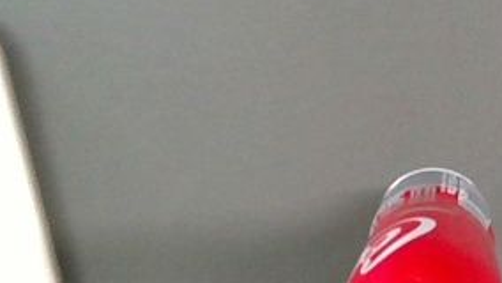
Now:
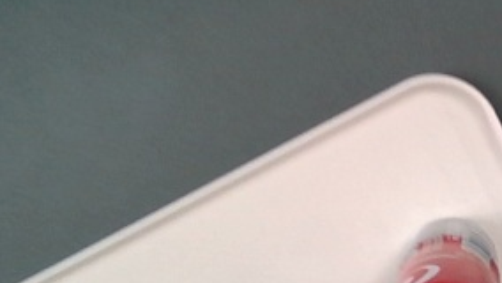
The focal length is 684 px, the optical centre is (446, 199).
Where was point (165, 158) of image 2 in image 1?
out of view
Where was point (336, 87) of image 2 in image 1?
out of view
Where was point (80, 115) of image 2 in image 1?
out of view
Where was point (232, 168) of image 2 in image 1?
out of view
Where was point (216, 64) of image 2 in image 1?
out of view
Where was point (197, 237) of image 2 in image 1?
out of view
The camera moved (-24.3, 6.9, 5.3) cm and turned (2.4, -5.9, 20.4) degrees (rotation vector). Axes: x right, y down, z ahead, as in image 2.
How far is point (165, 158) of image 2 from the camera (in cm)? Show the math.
In image 1: out of view, so can't triangulate
Estimated depth ~ 36.6 cm
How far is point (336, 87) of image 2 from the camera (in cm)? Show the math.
In image 1: out of view, so can't triangulate
Estimated depth ~ 35.8 cm
